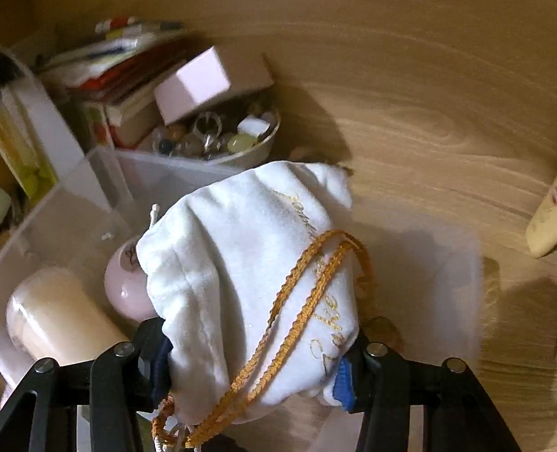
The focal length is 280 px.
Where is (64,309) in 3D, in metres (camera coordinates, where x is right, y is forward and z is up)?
(-0.110, 0.110, -0.044)

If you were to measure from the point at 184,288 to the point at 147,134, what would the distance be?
0.185 metres

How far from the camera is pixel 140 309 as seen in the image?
0.441 ft

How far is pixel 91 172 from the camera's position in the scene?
0.175 m

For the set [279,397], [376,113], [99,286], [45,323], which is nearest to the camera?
[279,397]

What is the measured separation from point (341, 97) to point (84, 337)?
0.250 metres

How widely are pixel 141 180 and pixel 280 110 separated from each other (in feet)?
0.464

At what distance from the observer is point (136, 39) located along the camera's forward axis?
0.506 ft

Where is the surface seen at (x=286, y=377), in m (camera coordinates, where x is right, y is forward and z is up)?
(0.003, 0.079, -0.047)

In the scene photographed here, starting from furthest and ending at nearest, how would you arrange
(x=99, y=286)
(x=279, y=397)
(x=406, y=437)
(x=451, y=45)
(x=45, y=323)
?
(x=99, y=286)
(x=451, y=45)
(x=45, y=323)
(x=279, y=397)
(x=406, y=437)

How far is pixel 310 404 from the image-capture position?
134mm

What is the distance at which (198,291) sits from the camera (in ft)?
0.281

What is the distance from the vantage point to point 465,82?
0.530 ft

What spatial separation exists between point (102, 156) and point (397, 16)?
0.805 ft

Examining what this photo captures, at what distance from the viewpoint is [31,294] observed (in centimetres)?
10.4

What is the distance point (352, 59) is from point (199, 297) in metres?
0.206

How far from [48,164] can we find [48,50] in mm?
170

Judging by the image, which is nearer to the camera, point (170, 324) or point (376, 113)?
point (170, 324)

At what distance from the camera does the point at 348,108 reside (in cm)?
22.4

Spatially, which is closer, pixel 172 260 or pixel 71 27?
pixel 172 260

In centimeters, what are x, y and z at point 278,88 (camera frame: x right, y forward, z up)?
(0.3, 23.3, 12.4)

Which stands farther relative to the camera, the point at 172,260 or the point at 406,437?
the point at 172,260

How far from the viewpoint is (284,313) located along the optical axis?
0.086 metres
